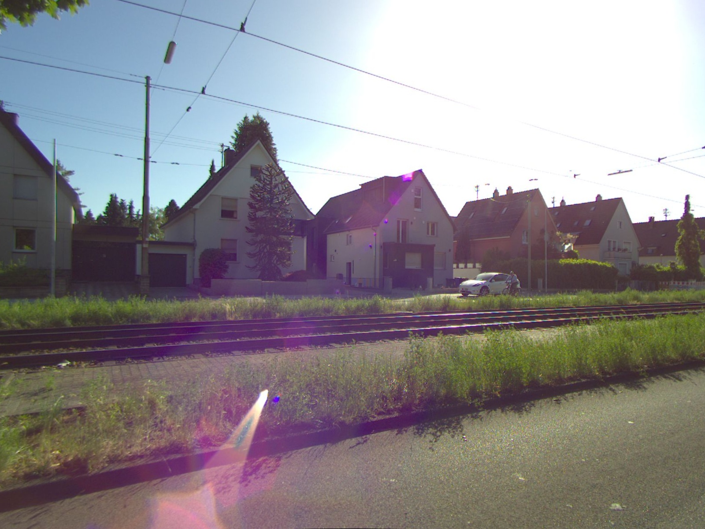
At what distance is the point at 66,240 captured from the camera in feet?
82.1

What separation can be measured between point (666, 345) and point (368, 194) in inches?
1360

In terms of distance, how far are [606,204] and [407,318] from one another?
5170 cm

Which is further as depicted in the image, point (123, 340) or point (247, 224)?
point (247, 224)

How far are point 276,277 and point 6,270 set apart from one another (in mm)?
13750

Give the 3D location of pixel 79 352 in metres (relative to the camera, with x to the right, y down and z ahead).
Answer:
(-5.09, 1.59, 8.08)

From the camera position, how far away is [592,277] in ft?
137

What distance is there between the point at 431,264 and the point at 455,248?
995 centimetres

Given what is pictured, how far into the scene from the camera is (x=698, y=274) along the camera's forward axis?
172 ft

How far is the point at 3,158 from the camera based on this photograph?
23.6 metres

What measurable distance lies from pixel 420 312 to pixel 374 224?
2073cm

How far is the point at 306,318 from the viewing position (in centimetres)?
1351

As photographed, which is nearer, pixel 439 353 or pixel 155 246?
pixel 439 353

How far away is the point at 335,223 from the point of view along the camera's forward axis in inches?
1676

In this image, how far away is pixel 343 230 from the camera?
4101cm

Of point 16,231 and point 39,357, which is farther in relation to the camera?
point 16,231

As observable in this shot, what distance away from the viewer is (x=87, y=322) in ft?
36.1

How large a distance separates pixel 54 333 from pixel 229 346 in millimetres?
4884

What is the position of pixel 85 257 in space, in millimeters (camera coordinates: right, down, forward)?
(-16486, -400, 26767)

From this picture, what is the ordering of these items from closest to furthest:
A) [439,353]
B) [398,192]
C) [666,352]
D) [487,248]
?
1. [439,353]
2. [666,352]
3. [398,192]
4. [487,248]

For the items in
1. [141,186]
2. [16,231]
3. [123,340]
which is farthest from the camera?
[16,231]

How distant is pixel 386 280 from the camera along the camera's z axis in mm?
29331

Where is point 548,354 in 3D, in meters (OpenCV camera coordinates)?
(2.83, 1.25, 6.26)
